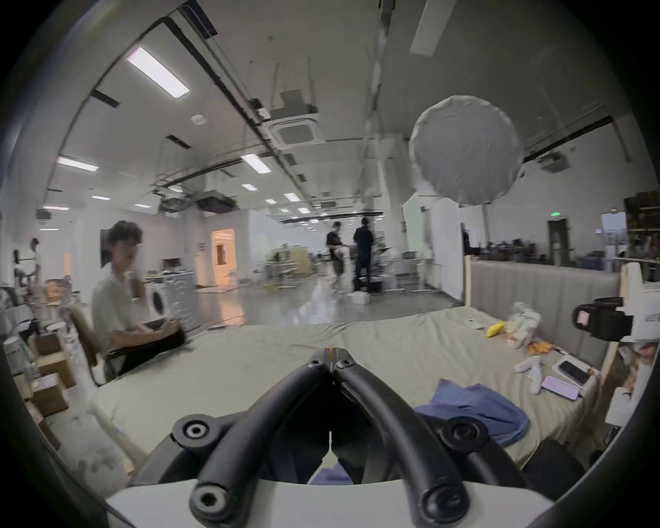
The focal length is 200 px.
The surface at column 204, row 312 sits 3.45 m from the camera.
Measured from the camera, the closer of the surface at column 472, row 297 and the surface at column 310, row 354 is the surface at column 310, row 354.
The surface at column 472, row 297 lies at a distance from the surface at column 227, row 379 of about 1.57 m.
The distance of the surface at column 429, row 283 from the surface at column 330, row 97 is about 5.54 m.
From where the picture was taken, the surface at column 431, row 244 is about 3.86 m away.
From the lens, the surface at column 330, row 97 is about 4.11 m away.
